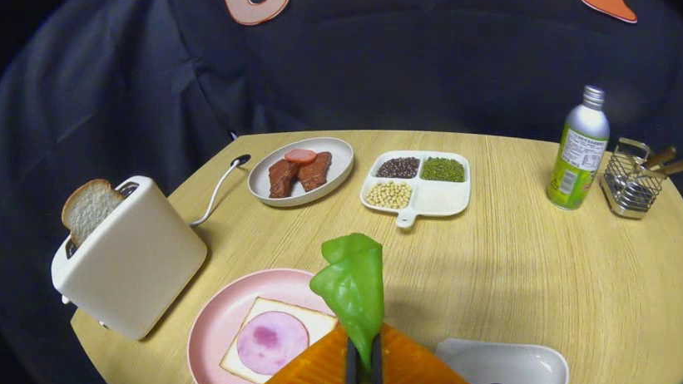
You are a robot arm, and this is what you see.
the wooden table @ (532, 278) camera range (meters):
0.233
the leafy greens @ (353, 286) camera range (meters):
0.128
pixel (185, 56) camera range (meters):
0.844
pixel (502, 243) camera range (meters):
0.282
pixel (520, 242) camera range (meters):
0.274
